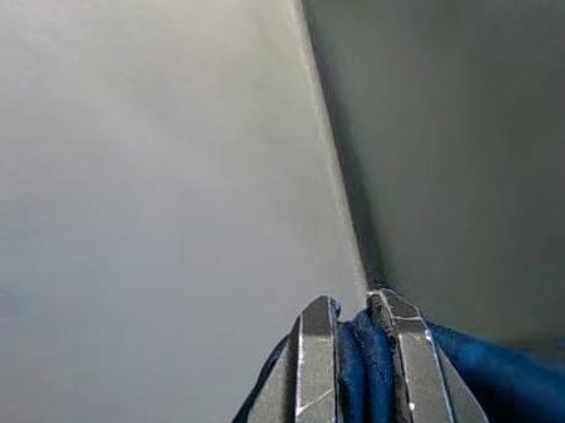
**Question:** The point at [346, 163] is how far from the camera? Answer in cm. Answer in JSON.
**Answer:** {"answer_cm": 97.3}

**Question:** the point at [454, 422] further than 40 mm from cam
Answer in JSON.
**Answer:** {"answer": true}

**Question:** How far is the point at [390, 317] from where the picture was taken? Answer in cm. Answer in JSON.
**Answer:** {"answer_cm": 9.4}

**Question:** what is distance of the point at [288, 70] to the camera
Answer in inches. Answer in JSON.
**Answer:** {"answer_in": 37.4}

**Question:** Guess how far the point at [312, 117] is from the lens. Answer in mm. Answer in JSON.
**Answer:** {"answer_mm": 959}

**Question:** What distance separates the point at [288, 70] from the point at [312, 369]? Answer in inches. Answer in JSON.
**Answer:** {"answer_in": 36.1}

